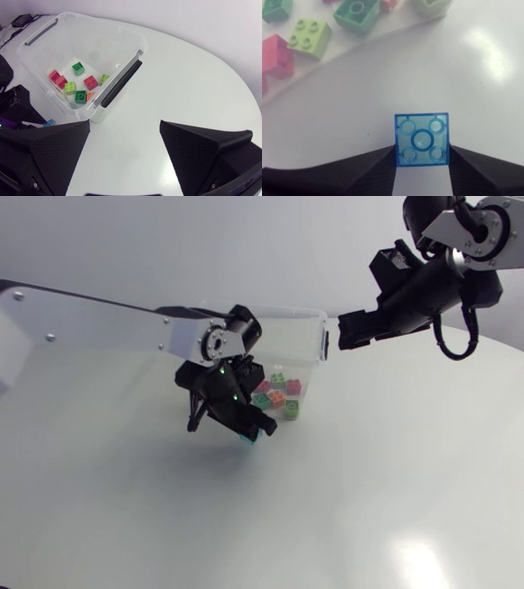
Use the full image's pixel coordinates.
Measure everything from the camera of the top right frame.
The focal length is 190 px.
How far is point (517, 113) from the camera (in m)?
0.17
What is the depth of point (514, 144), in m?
0.17
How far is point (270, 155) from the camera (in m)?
0.14
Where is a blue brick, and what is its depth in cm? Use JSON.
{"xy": [423, 140], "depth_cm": 10.5}
